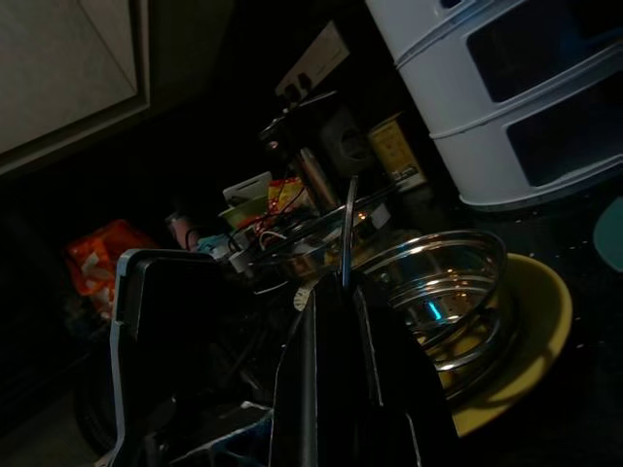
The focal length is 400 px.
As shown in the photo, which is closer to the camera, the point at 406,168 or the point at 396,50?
the point at 396,50

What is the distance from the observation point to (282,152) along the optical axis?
752 mm

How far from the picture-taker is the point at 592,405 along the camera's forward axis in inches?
7.71

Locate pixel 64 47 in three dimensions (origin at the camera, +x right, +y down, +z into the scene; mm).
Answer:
(-613, -445, 970)

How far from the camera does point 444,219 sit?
0.542 m

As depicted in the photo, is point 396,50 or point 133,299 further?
point 396,50

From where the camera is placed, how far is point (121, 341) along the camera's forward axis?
173mm

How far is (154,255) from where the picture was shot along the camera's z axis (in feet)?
0.618

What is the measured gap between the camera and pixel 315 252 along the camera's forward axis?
427mm

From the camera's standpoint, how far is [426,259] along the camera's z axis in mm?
335

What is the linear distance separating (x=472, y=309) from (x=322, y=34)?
0.808 meters

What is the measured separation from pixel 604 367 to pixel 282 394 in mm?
219

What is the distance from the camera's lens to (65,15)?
910mm

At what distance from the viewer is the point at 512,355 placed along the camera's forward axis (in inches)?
9.17

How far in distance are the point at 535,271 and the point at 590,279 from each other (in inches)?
1.50

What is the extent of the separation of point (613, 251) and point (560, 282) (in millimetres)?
48

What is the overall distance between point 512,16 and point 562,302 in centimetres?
29.3

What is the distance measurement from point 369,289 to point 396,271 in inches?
10.44

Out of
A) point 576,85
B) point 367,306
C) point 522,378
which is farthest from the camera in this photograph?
point 576,85

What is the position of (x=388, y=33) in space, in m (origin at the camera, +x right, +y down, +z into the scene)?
(0.093, -0.234, 0.474)

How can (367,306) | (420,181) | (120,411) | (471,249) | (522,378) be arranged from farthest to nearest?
(420,181) → (471,249) → (522,378) → (120,411) → (367,306)

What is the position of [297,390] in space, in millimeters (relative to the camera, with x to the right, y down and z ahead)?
(-3, 30, 71)
